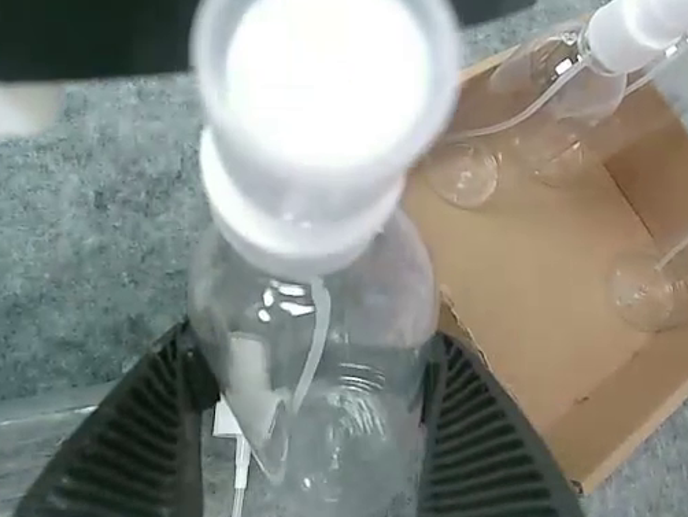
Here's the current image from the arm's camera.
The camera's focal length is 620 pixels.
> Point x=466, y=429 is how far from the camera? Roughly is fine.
Somewhere near 0.10 m.
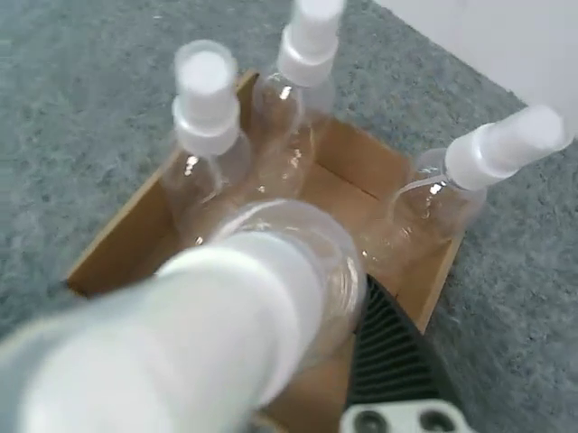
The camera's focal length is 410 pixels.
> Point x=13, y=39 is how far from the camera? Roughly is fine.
Somewhere near 0.30 m.
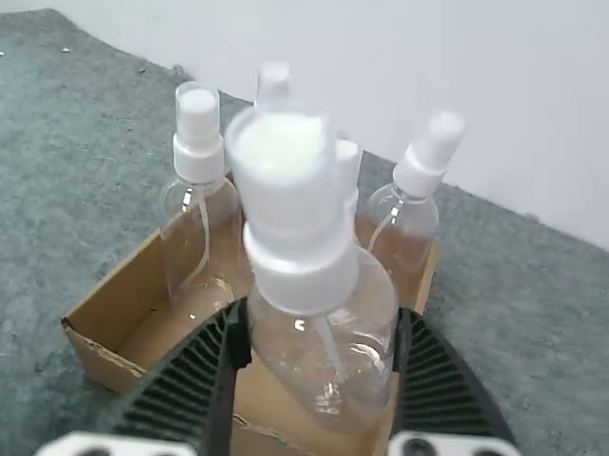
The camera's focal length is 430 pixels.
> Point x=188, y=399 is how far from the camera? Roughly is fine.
Somewhere near 0.09 m.
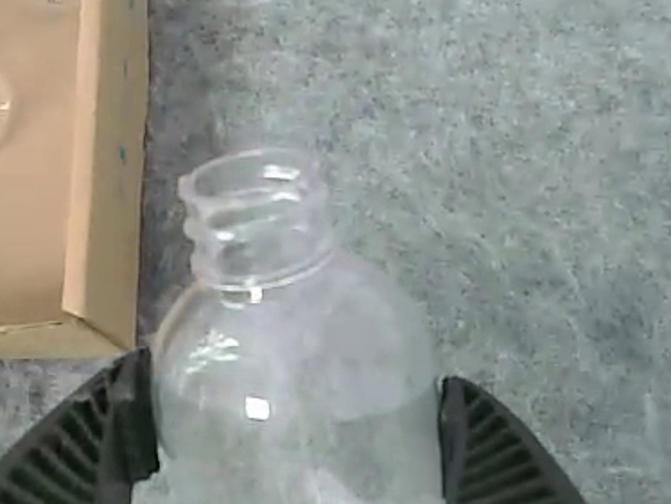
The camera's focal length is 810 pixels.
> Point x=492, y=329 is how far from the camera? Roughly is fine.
Somewhere near 0.22 m.
